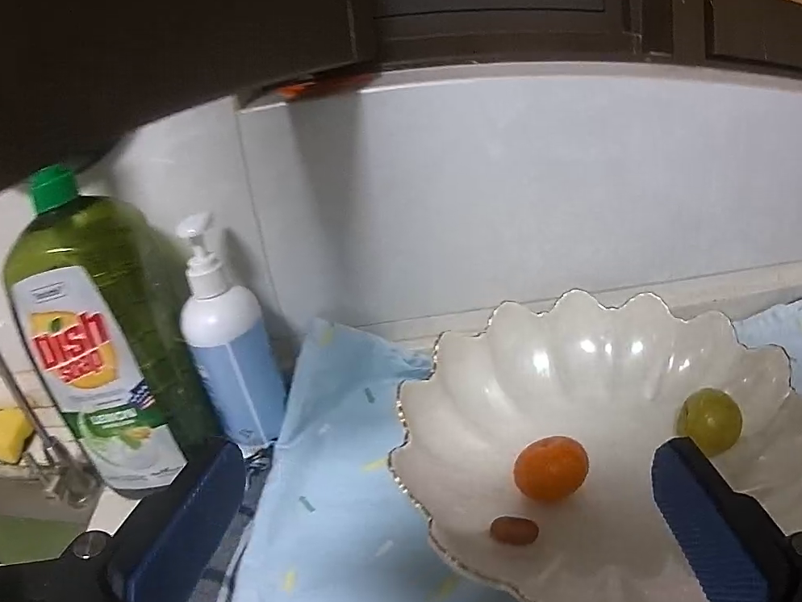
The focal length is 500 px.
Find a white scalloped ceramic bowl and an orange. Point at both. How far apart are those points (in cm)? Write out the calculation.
White scalloped ceramic bowl: at (586, 371), depth ~ 39.0 cm
Orange: at (550, 470), depth ~ 28.2 cm
Difference across the image ~ 6.7 cm
Depth difference = 39.0 - 28.2 = 10.8 cm
Distance = sqrt(difference across the image**2 + depth difference**2) = sqrt(6.7**2 + 10.8**2) = 12.7 cm
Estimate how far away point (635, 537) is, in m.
0.267
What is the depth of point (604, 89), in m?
0.338
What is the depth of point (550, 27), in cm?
44.2
